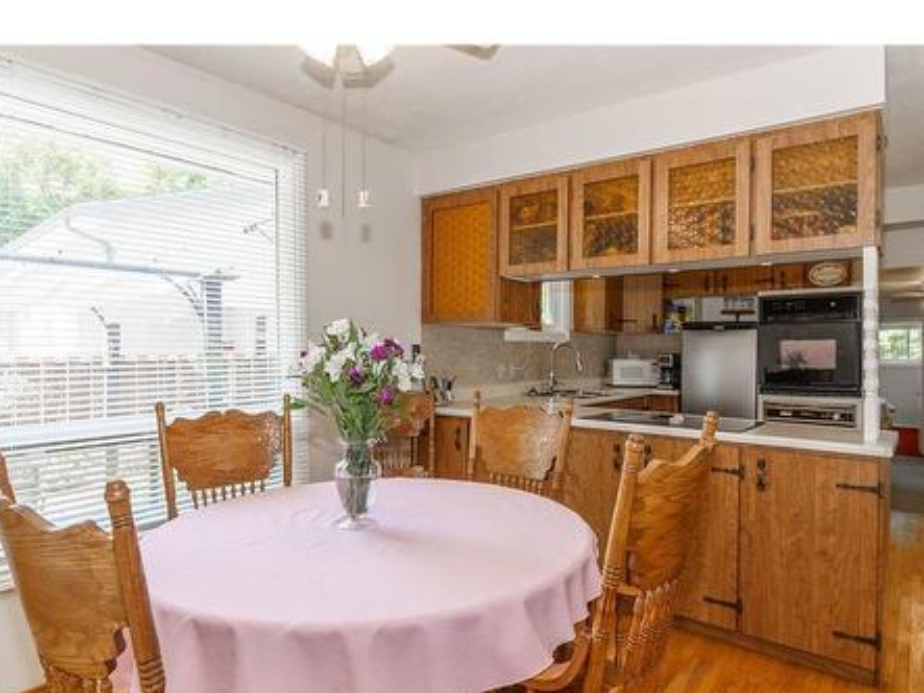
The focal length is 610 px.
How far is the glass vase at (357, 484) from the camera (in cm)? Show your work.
Edges: (356, 440), (356, 528)
Real size ≈ 23.9 cm
Apparent size = 528 − 440 = 88 px
Distance from the camera = focal length × real size / apparent size = 610 × 23.9 / 88 = 165.7 cm
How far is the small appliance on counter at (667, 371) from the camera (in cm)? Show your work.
Edges: (669, 353), (670, 389)
Real size ≈ 31.1 cm
Apparent size = √((670 − 669)² + (389 − 353)²) = 36 px
Distance from the camera = focal length × real size / apparent size = 610 × 31.1 / 36 = 527.0 cm
